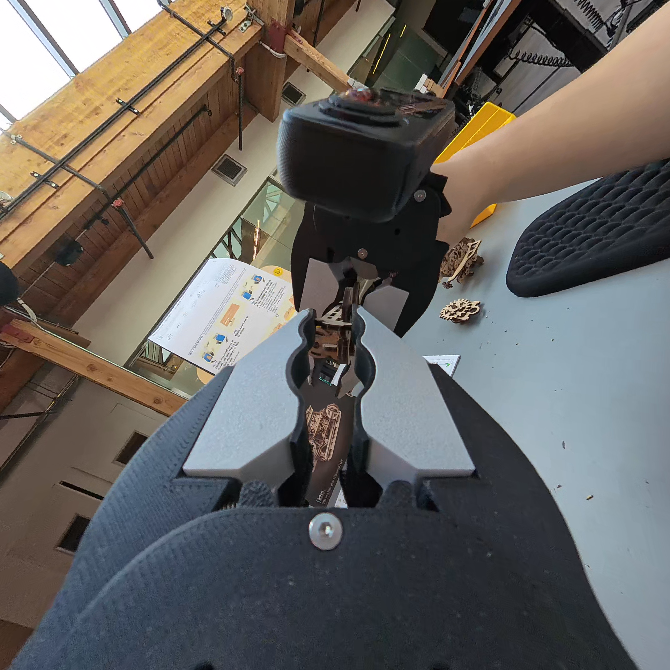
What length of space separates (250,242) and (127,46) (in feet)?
8.04

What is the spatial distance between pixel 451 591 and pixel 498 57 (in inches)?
79.31

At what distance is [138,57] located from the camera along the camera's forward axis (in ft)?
10.23

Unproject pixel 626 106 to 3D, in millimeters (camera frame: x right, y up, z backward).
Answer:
(171, 135, -165)

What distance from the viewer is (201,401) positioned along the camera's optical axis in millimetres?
81

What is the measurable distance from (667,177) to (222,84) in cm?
542.4

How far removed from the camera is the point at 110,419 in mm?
3964

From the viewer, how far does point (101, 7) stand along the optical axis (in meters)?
2.94

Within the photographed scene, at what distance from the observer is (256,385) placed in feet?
0.28

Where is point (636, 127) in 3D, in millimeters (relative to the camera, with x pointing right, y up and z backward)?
(181, 125, -169)

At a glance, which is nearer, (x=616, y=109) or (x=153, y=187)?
(x=616, y=109)

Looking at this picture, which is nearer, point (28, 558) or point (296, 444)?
point (296, 444)

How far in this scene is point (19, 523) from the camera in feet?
11.45

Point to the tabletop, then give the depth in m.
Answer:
[565, 391], 0.232 m

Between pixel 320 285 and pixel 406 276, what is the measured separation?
0.182 feet

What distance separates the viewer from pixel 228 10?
3.42 metres

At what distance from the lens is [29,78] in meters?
2.66

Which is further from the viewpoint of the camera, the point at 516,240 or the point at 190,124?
the point at 190,124
